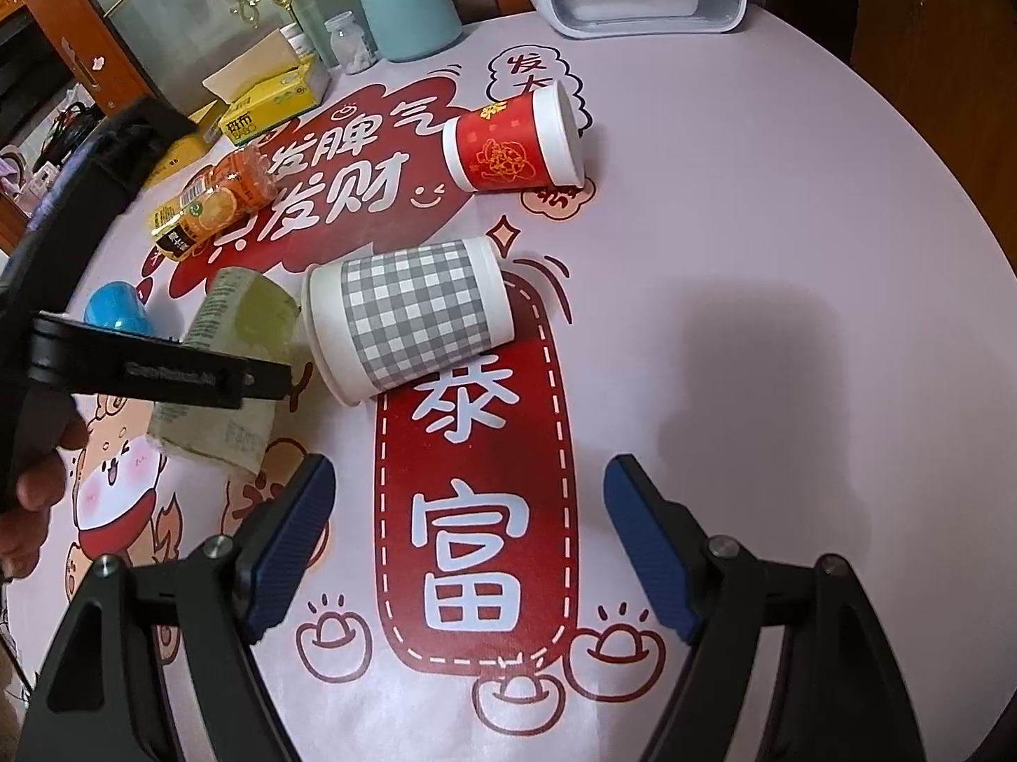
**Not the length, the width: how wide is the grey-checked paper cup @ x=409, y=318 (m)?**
0.057

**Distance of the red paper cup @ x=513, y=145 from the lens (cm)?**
22.5

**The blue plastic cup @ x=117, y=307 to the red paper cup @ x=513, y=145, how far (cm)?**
33.9

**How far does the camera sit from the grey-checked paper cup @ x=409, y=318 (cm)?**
17.5

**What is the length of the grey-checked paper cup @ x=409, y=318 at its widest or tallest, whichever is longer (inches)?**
3.4

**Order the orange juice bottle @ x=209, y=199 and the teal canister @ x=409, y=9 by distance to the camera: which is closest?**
orange juice bottle

